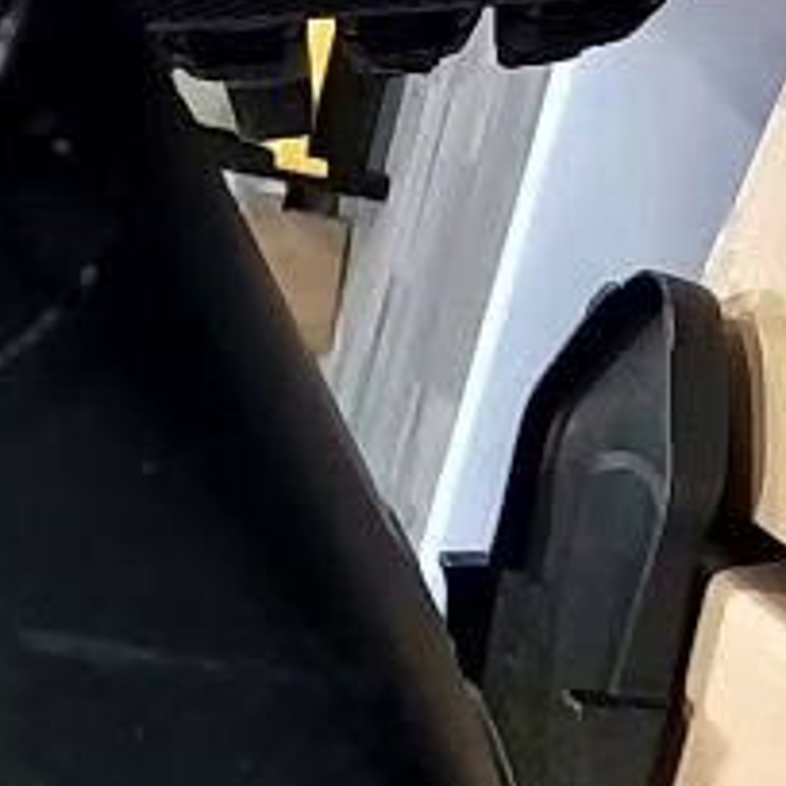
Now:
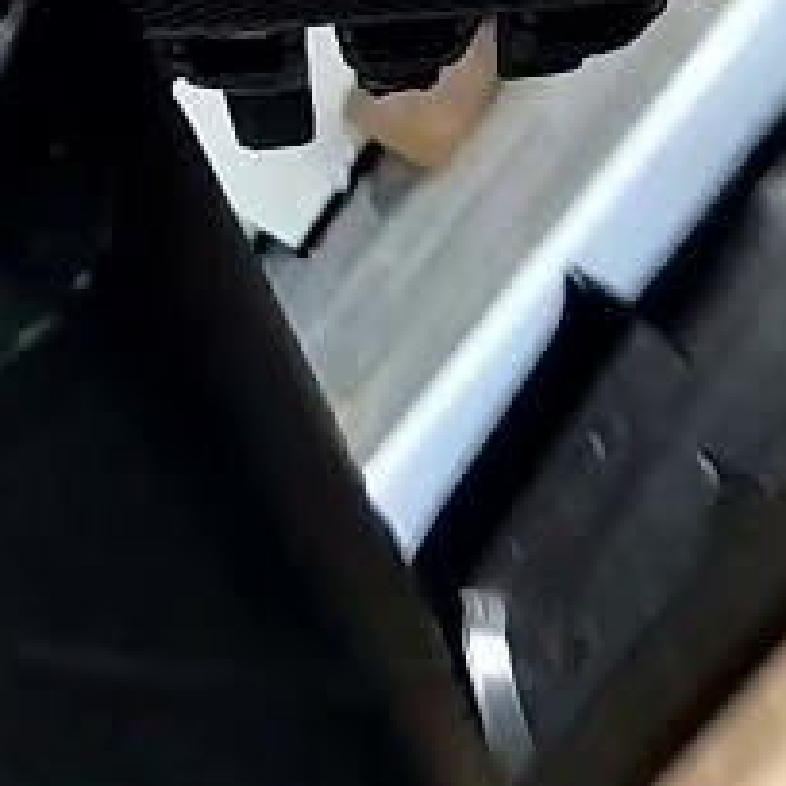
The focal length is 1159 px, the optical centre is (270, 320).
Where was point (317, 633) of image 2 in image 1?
on the gripper
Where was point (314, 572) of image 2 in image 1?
on the gripper
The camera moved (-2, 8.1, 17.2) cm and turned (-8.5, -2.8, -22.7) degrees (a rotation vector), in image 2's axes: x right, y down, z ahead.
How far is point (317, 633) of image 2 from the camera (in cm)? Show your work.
Match in image 1: it moves with the camera, so can't triangulate
Depth by eye ≈ 6.8 cm
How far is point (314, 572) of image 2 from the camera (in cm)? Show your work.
Match in image 1: it moves with the camera, so can't triangulate
Depth by eye ≈ 6.8 cm
